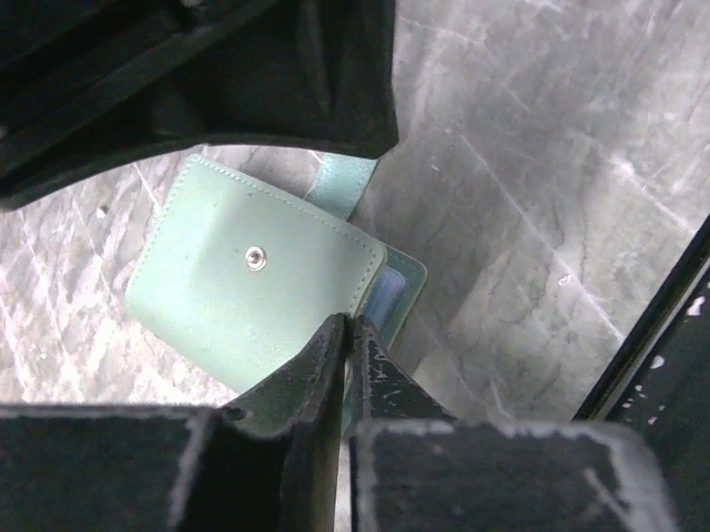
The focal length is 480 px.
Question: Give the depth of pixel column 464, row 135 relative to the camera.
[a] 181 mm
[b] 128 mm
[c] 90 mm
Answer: a

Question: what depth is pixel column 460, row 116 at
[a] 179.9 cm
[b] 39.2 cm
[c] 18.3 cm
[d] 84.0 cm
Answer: c

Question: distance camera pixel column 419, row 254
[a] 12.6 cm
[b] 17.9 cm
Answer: b

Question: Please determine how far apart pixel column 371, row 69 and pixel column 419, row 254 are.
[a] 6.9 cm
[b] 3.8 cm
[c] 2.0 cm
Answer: a

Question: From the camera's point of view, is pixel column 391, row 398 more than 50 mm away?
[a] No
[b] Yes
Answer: b

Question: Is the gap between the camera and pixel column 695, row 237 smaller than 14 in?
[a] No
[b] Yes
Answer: b

